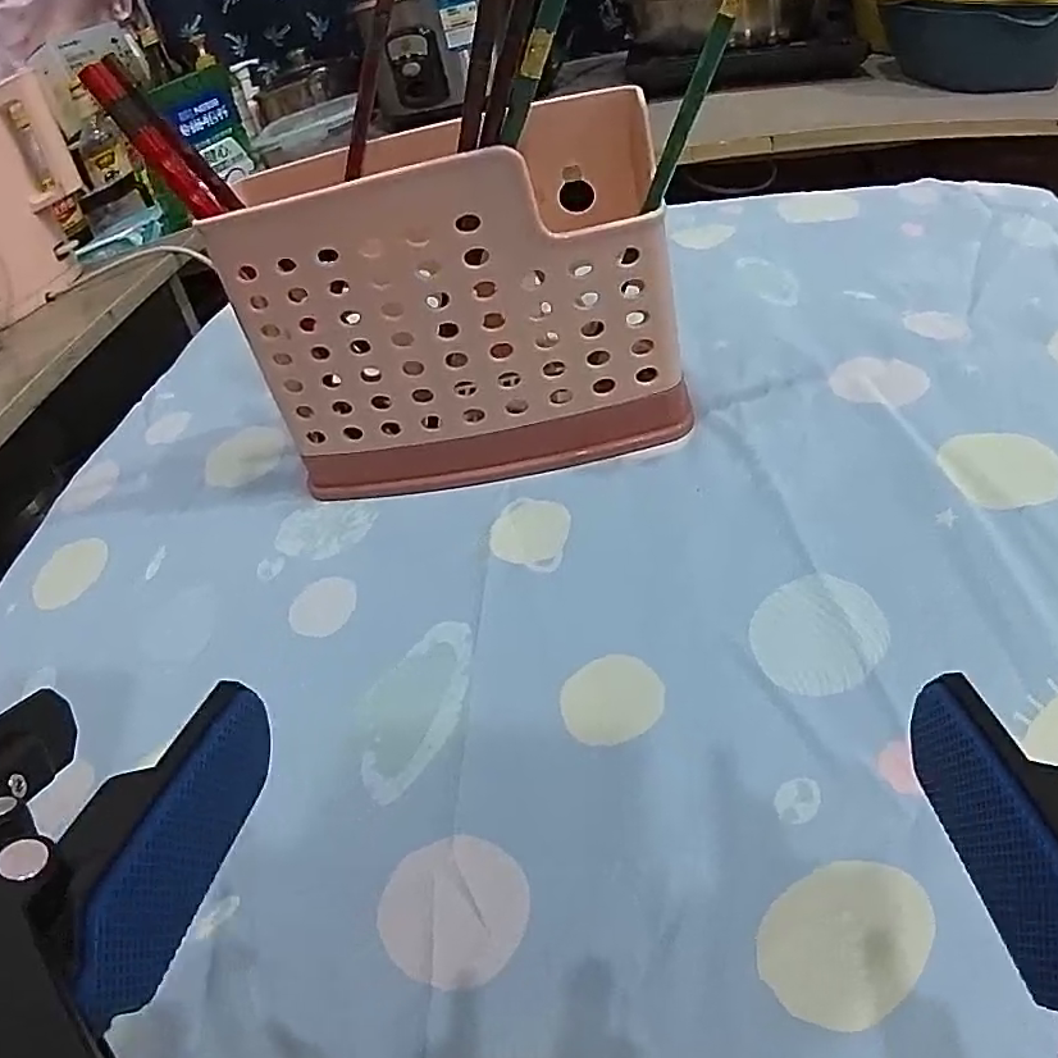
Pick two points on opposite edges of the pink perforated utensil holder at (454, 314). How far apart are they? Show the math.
Actual size ~ 15.8 cm
Opposite edges: (413, 131), (491, 480)
Apparent size = sqrt((491 - 413)**2 + (480 - 131)**2) = 358 px
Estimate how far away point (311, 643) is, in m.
0.287
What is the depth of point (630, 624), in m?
0.268
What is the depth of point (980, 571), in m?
0.251
